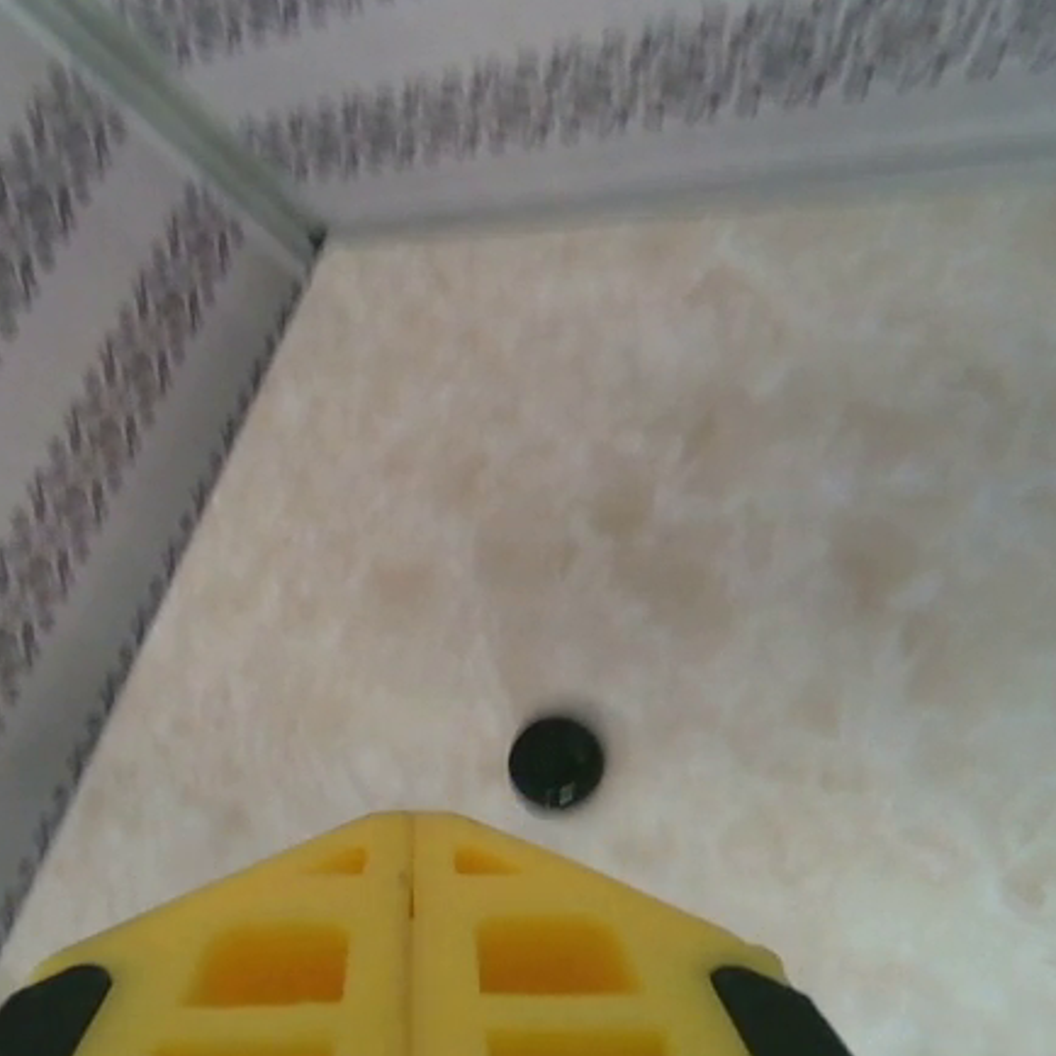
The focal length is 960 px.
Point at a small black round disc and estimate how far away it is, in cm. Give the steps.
Position in the image: (555, 757)
Edges: (557, 714), (557, 811)
Span in the image = 811 - 714 = 97 px
Actual span: about 4.6 cm
Depth = focal length * actual span / span in the image = 960 * 4.6 / 97 = 45.5 cm
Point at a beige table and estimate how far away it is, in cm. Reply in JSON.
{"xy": [799, 538], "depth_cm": 45.7}
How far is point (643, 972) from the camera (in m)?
0.063
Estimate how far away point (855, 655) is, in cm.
42.0
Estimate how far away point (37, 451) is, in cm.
71.6
